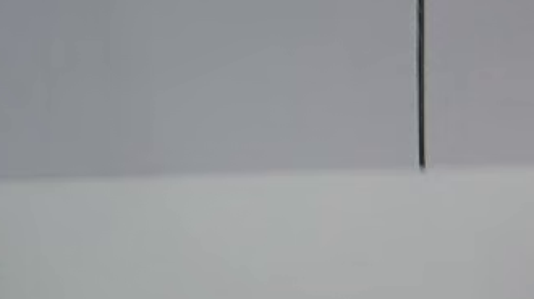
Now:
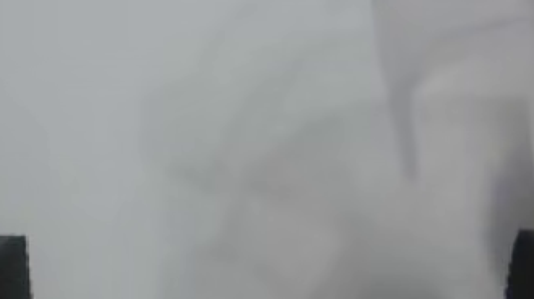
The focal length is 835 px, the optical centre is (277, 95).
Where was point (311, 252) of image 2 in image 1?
out of view
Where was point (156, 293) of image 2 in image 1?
out of view
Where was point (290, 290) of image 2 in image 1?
out of view
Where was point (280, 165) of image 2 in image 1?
out of view
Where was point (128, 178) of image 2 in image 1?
out of view
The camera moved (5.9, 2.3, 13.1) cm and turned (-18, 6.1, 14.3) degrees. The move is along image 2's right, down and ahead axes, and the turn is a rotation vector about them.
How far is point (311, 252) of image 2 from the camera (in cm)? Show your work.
Same point in image 1: out of view, so can't triangulate
Estimated depth ≈ 17.7 cm
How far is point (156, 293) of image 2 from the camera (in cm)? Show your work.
Same point in image 1: out of view, so can't triangulate
Estimated depth ≈ 18.0 cm
